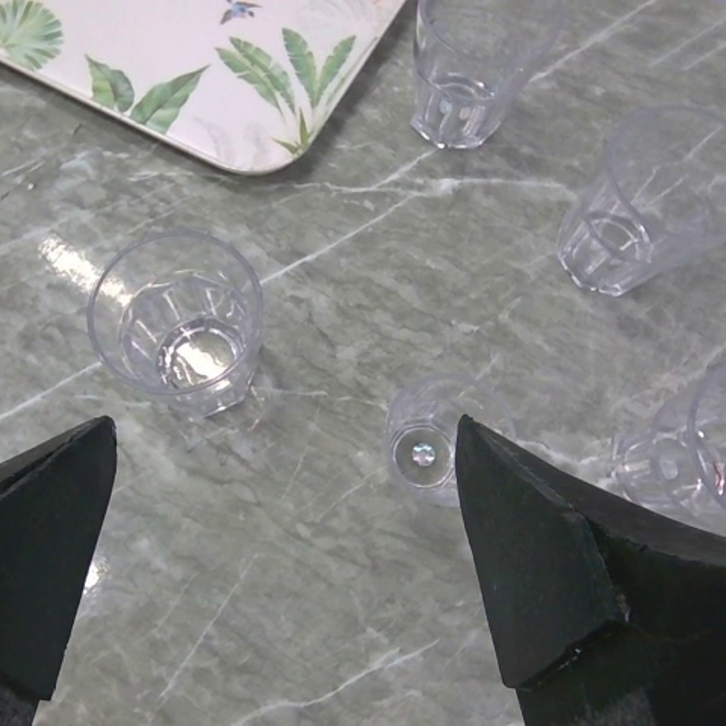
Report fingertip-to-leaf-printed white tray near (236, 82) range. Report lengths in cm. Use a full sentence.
The straight-line distance between the gripper tips and the leaf-printed white tray is 35.2 cm.
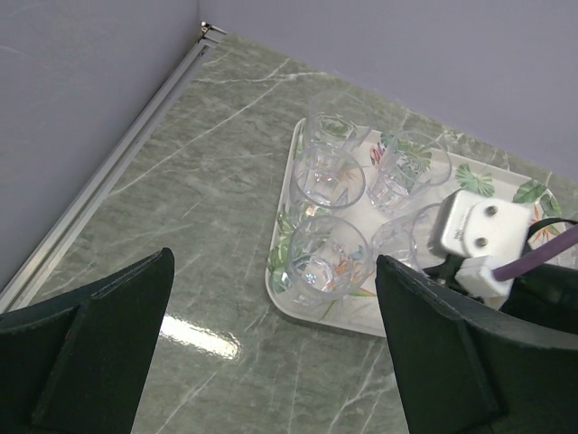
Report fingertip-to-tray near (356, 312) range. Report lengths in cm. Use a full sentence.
The straight-line distance between the gripper tips and the tray is 29.8 cm.
